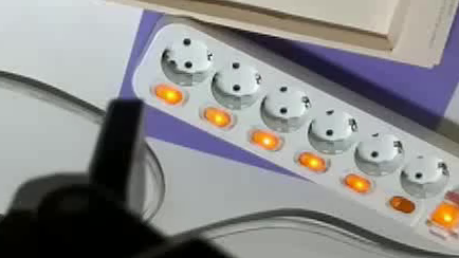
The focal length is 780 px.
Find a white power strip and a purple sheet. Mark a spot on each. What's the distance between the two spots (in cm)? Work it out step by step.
White power strip: at (209, 78), depth ~ 58.6 cm
Purple sheet: at (411, 89), depth ~ 62.5 cm
Gap across the image ~ 16.3 cm
Depth gap = 62.5 - 58.6 = 3.9 cm
Straight-line distance = sqrt(gap across the image**2 + depth gap**2) = sqrt(16.3**2 + 3.9**2) = 16.8 cm
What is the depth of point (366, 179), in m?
0.613
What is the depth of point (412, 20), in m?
0.579
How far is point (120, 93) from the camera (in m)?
0.628
